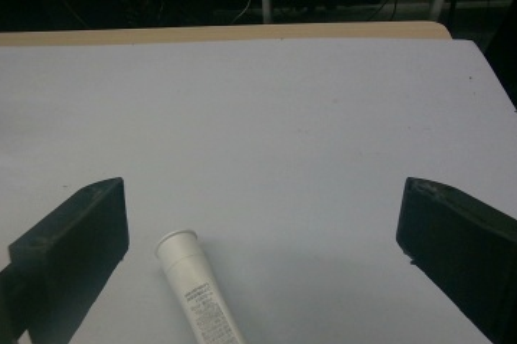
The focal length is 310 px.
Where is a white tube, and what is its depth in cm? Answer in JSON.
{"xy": [198, 287], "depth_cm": 15.7}
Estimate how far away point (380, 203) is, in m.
0.204
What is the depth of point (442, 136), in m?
0.237
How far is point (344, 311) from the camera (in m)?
0.163
